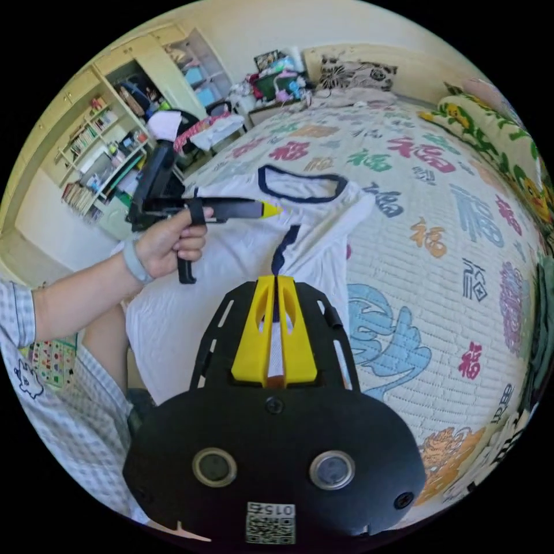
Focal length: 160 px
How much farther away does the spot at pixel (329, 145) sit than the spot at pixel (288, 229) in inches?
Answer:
3.5
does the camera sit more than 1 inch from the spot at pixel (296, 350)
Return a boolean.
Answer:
true
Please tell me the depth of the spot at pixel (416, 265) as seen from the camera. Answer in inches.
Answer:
6.5
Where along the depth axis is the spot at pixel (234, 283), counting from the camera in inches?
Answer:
9.7
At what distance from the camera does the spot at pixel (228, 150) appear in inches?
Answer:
24.1
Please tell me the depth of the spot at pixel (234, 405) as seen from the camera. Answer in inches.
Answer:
1.7
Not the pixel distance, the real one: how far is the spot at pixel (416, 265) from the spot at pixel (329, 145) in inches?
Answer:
15.8
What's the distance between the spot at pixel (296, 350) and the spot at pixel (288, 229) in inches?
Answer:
8.6
